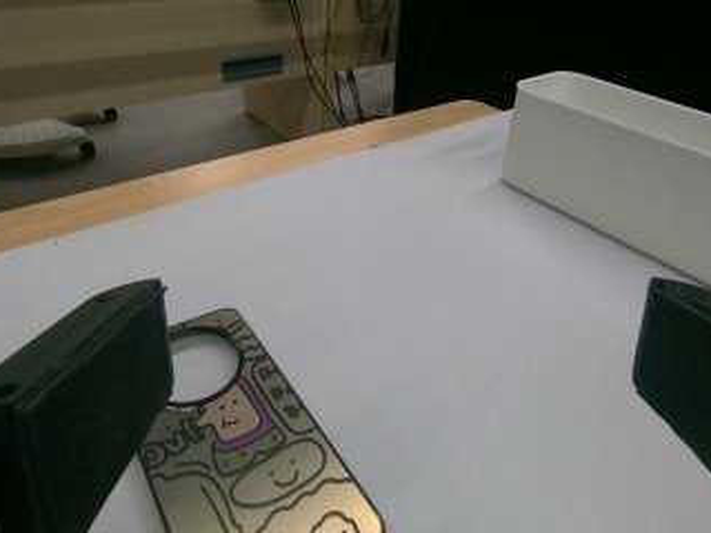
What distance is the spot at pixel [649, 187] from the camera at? 363 mm
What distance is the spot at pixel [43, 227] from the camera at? 392 mm
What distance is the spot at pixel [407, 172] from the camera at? 485 mm
